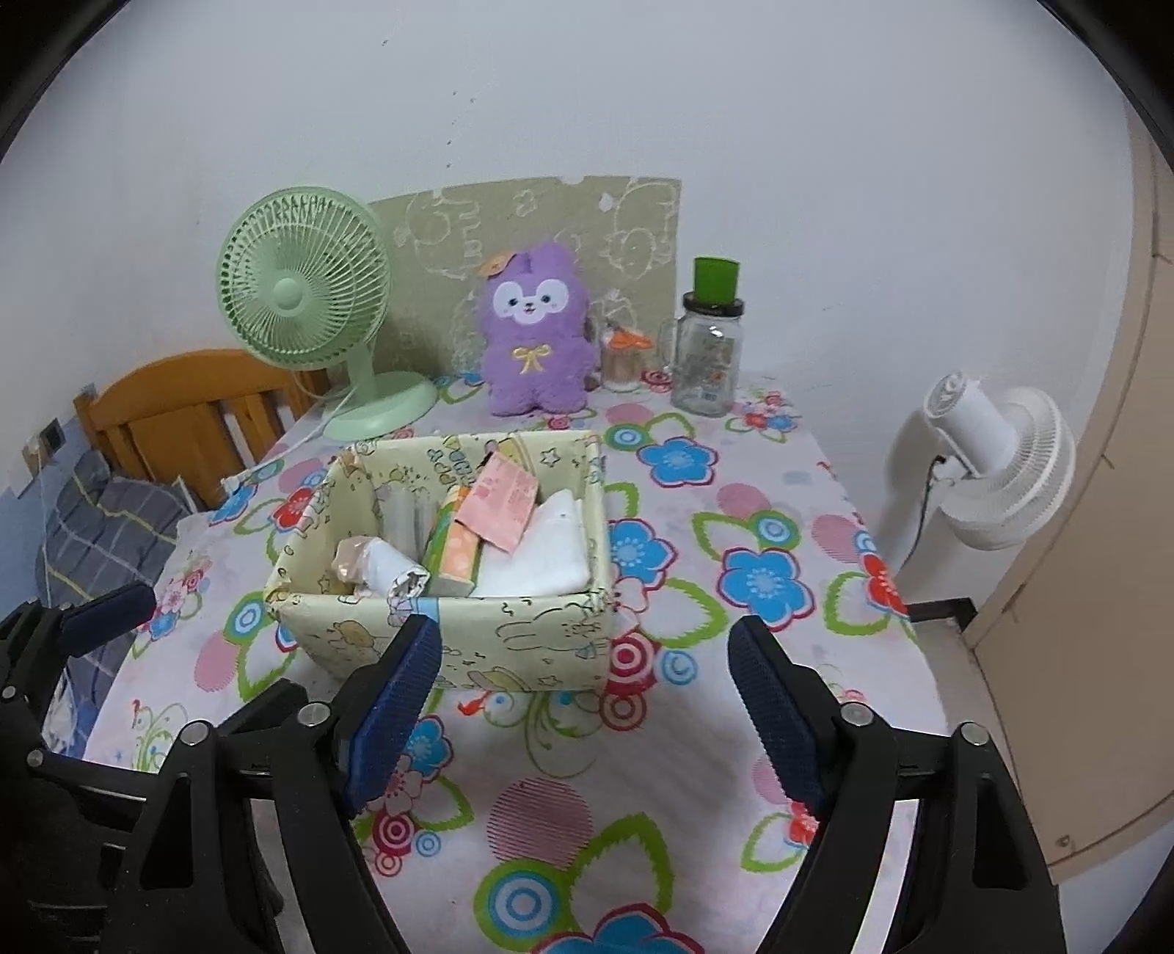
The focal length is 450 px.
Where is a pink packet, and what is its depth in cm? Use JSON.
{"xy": [499, 508], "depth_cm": 26.6}
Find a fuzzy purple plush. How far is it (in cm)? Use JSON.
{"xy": [540, 359], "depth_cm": 50.5}
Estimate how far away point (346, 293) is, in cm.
37.8
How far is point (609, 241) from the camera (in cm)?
52.8
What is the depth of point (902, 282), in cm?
50.6
